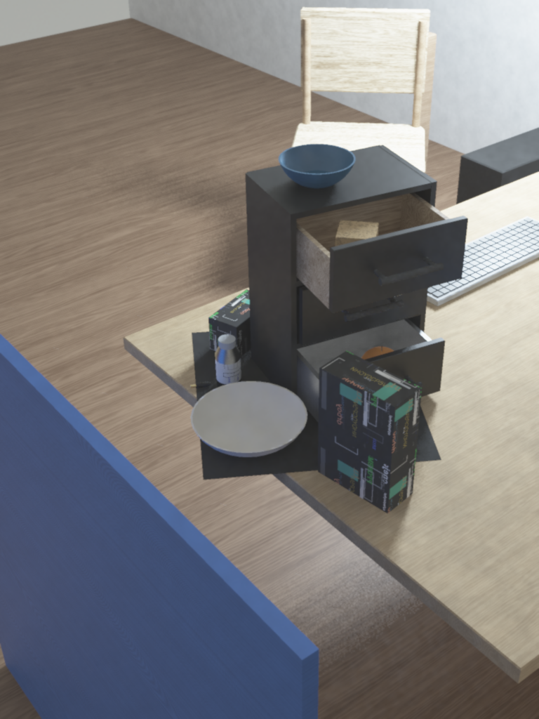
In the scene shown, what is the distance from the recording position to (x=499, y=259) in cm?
211.8

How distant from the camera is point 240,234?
378.1cm

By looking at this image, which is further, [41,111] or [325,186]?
[41,111]

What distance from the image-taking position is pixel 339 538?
244.3 cm

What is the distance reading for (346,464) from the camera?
1.526 m

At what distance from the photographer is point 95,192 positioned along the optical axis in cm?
411.3

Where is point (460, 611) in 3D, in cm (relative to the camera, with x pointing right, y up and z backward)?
(26.0, -34.2, -134.7)

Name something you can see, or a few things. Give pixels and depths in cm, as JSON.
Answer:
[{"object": "bowl", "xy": [248, 418], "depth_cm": 169.8}, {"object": "bottle", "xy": [227, 361], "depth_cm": 173.5}]

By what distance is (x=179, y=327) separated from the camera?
6.393 feet

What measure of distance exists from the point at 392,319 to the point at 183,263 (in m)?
1.988

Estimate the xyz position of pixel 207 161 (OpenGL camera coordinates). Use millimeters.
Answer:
(-273, 871, -4362)

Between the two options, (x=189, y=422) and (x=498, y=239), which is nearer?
(x=498, y=239)

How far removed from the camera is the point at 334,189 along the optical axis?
5.213 feet

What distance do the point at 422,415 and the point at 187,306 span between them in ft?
5.774

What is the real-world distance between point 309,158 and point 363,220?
13.8 cm

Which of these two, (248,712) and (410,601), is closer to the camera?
(248,712)

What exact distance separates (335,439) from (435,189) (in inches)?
17.44

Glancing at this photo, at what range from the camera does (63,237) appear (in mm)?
3787
